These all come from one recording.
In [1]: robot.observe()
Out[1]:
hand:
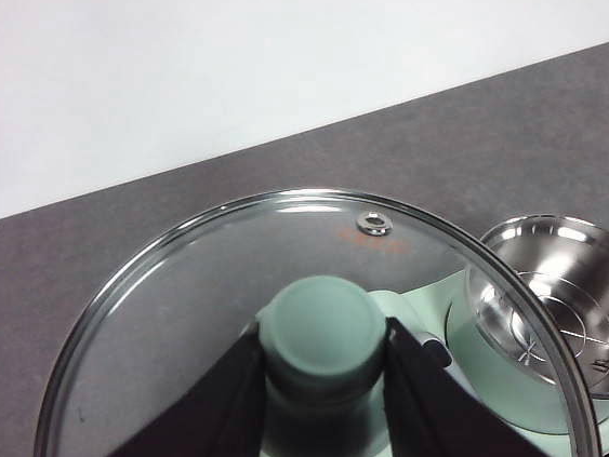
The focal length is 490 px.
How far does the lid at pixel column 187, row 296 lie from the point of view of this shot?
17.1 centimeters.

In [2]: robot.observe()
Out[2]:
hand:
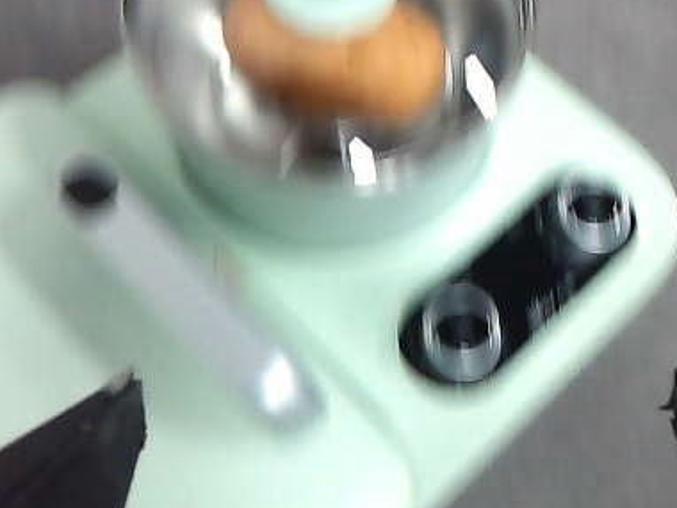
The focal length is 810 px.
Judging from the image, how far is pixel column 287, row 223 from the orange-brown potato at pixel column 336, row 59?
roughly 6.9 centimeters

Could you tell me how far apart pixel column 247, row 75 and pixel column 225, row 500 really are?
About 16.0 centimeters.

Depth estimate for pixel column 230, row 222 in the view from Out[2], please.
Close to 36.6 centimeters.

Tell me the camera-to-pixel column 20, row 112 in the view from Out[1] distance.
Roughly 52.9 centimeters.

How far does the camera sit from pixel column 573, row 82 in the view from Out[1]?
That's 75.5 centimeters.

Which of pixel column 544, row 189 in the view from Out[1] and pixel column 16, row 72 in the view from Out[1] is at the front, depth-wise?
Pixel column 16, row 72 in the view from Out[1] is in front.

